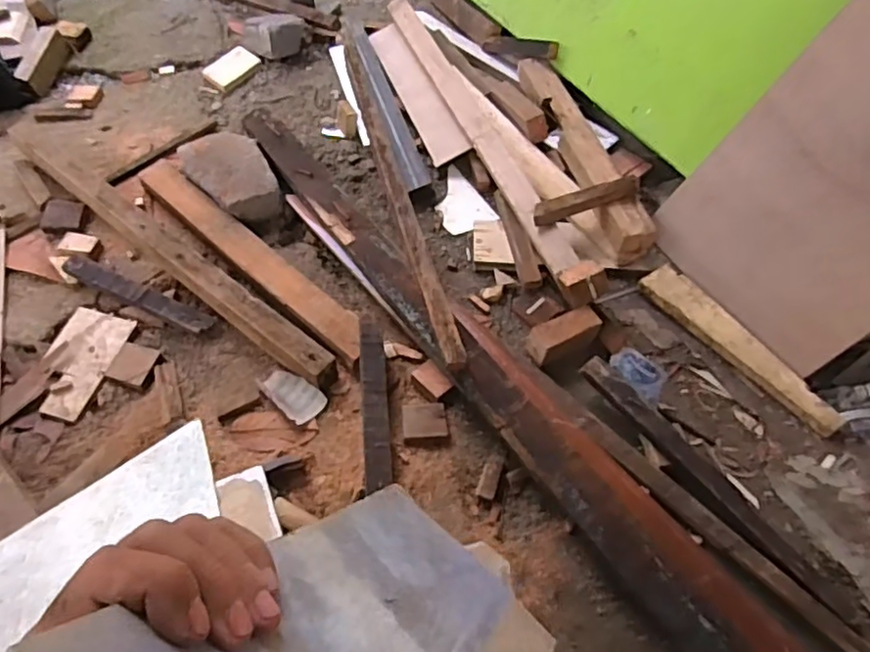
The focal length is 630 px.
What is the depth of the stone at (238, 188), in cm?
112.1
